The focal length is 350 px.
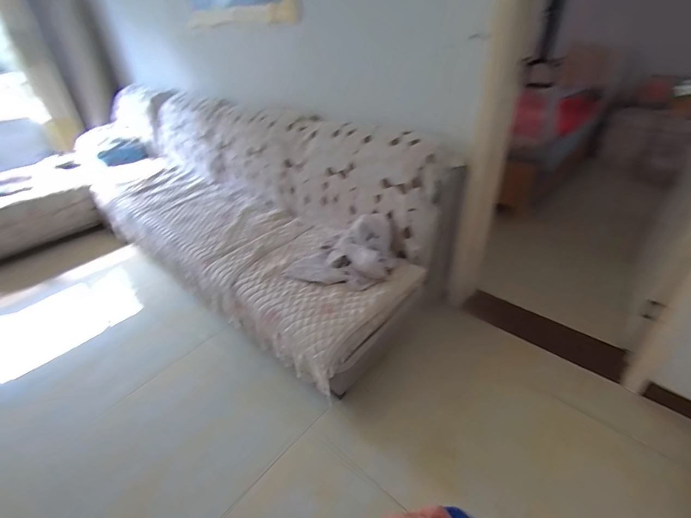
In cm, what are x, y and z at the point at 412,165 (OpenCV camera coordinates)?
(28.7, -40.2, 149.9)

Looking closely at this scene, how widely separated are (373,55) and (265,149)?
82.3 cm

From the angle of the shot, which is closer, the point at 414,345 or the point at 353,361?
the point at 353,361

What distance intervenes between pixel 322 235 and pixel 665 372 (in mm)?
1603

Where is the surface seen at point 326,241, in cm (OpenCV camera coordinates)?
(-9.4, -8.7, 177.8)

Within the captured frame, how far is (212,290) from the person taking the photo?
5.700 feet

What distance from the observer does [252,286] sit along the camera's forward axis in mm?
1600

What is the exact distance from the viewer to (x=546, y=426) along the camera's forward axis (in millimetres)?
1521

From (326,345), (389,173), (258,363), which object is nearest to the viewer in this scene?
(326,345)

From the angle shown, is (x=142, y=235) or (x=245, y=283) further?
(x=142, y=235)

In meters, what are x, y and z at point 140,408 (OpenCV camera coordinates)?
(-1.056, 0.772, 1.799)

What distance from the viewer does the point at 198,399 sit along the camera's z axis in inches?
71.58

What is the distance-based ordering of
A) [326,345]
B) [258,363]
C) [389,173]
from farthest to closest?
[258,363]
[389,173]
[326,345]

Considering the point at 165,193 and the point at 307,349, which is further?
the point at 165,193

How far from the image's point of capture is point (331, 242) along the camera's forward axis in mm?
1749

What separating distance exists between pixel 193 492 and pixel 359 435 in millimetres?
699

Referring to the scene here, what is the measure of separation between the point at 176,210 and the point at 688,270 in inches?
99.94

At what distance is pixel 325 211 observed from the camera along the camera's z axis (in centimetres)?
191.9

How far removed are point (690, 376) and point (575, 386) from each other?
380mm

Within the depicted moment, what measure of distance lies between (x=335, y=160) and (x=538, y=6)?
3.314 feet

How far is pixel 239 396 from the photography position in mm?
1718

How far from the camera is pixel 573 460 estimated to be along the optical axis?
148.1 cm

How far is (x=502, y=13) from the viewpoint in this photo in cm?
131.9
